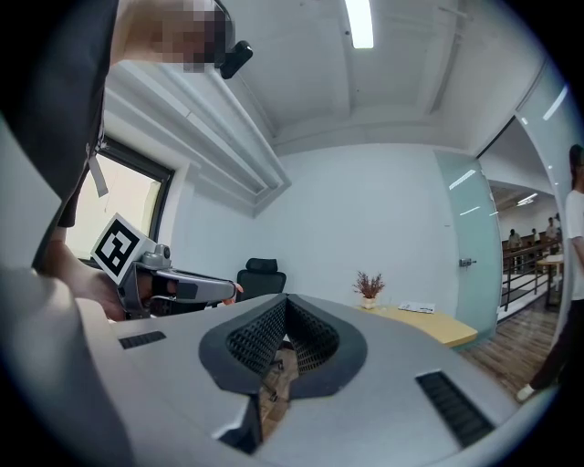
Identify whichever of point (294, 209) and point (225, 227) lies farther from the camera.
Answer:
The more distant is point (294, 209).
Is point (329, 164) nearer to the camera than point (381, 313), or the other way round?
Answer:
Point (381, 313) is closest.
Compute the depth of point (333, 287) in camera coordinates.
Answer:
130 cm.
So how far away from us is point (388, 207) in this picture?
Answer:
Depth: 126 cm.
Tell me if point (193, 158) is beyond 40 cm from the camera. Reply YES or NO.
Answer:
YES.
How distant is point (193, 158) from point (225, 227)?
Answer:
It comes to 73 cm.
